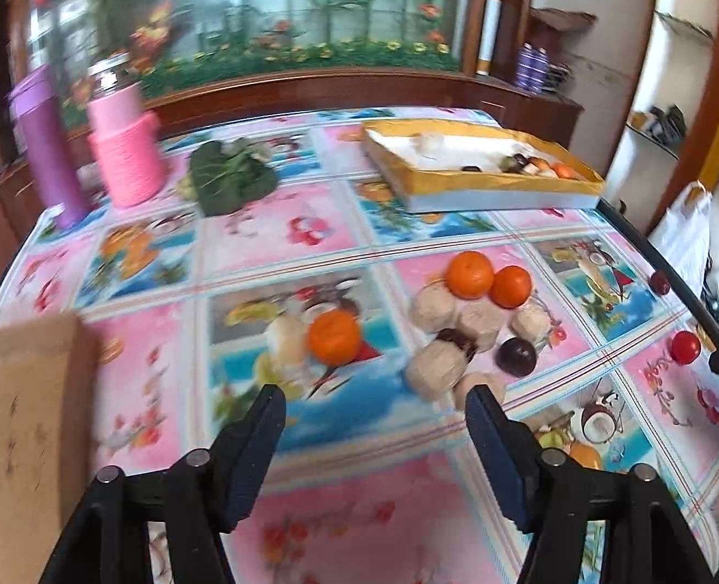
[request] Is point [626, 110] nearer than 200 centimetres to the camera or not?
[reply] yes
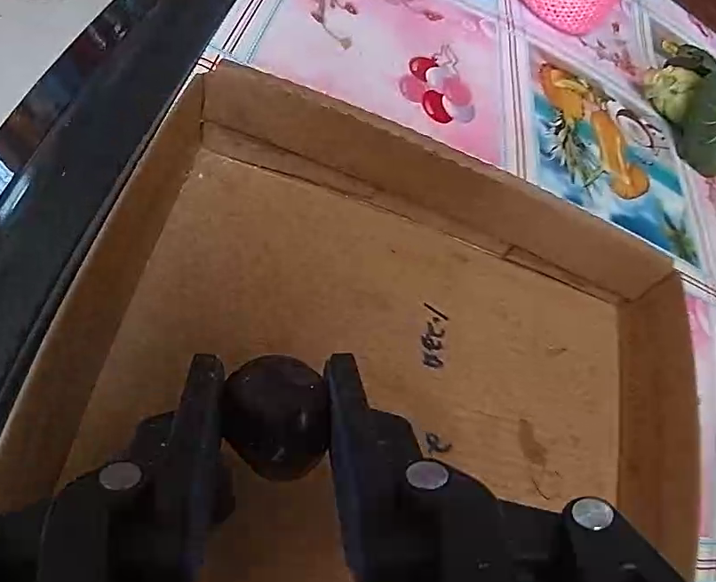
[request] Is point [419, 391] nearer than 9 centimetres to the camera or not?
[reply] no
